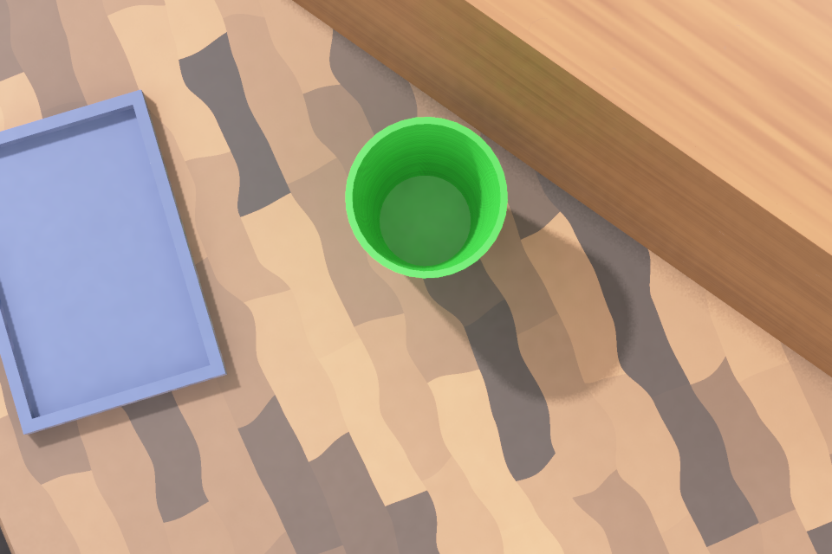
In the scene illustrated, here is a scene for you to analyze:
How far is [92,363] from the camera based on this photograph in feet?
3.69

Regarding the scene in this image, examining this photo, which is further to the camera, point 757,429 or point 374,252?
point 757,429

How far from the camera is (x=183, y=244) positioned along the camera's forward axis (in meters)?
1.12

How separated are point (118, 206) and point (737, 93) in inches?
14.66

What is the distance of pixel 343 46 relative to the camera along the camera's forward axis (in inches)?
44.89

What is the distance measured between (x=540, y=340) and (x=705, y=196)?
232 mm

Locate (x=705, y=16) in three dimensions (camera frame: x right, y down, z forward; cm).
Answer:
(10.4, -9.4, 86.4)

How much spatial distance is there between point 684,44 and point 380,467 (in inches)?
13.11

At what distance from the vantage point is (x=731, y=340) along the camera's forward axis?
1.13 meters

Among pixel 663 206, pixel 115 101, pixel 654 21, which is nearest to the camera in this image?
pixel 654 21

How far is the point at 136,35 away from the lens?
1.14 metres

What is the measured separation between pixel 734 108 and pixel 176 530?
0.39m

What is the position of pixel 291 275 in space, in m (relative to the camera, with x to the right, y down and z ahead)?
(-0.058, -0.001, 1.132)

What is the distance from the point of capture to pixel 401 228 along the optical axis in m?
1.13

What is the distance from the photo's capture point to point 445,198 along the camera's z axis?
3.709 ft

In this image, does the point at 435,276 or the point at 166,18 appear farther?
the point at 166,18

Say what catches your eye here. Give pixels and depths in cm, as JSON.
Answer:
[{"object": "tray", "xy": [95, 267], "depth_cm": 112.9}]

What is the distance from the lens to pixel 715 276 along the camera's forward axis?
1076 mm
